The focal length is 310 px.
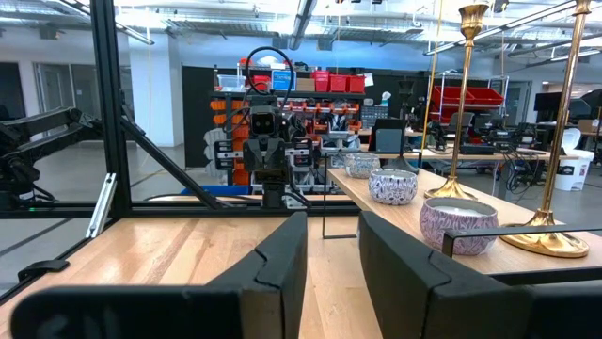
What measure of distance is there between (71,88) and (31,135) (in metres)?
5.002

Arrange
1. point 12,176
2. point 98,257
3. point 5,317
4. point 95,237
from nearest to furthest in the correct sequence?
point 5,317 → point 98,257 → point 95,237 → point 12,176

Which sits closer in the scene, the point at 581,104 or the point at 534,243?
the point at 534,243

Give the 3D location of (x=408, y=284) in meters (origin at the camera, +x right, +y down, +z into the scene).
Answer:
(0.023, 0.025, 0.067)

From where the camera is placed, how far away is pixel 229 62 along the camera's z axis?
4959 mm

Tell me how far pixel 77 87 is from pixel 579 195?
7225 millimetres

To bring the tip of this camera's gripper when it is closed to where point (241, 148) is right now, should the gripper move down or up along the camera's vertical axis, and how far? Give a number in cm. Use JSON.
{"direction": "up", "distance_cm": 6.5}

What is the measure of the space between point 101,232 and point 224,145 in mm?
331

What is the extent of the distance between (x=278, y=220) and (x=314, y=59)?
15.069 feet

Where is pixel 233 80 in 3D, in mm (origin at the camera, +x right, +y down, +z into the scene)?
(-692, -912, 3052)

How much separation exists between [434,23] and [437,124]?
2.727 meters

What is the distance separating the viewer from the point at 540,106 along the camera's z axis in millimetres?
4468

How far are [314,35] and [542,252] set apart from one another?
5.016m

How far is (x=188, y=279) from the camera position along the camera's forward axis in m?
0.470

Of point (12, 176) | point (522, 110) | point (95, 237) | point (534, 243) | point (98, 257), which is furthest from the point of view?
point (522, 110)

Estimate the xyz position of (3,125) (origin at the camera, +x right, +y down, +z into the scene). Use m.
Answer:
(-0.663, -0.101, 0.668)

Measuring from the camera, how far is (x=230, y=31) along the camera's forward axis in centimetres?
477.6

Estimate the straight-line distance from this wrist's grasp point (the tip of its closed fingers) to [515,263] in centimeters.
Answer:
21.4

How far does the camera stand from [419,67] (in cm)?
497.2

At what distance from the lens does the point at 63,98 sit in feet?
15.129

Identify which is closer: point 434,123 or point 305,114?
point 305,114

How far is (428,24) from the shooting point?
465.2 centimetres

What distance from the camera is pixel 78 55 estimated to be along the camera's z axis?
4.583 meters

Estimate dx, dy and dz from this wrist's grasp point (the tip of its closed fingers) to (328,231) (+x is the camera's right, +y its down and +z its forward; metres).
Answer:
(0.047, 0.113, 0.559)

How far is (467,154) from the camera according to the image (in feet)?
8.134

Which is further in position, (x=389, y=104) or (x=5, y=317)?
(x=389, y=104)

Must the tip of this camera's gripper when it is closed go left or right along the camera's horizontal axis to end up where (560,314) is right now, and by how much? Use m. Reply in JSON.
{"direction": "right", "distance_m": 0.019}
